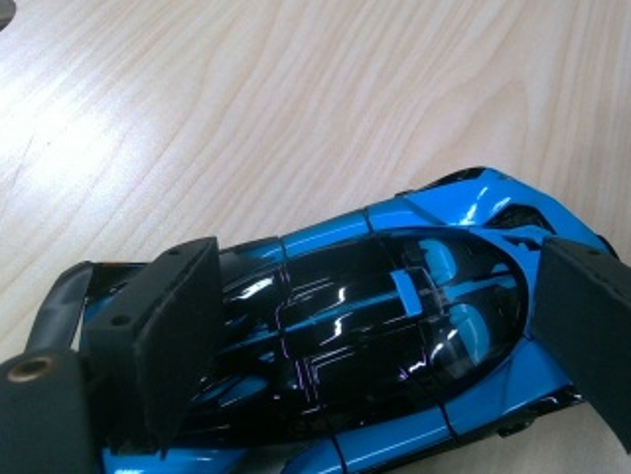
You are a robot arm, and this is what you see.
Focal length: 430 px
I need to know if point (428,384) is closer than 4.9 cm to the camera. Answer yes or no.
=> no
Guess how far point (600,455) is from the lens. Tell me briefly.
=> The camera sees point (600,455) at a depth of 10.4 cm.
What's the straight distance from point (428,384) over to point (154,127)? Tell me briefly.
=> Straight-line distance, point (428,384) to point (154,127): 14.9 cm.
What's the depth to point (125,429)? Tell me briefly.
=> The camera sees point (125,429) at a depth of 6.3 cm.
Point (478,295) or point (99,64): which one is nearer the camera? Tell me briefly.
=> Depth-wise, of point (478,295) and point (99,64), the nearer is point (478,295).
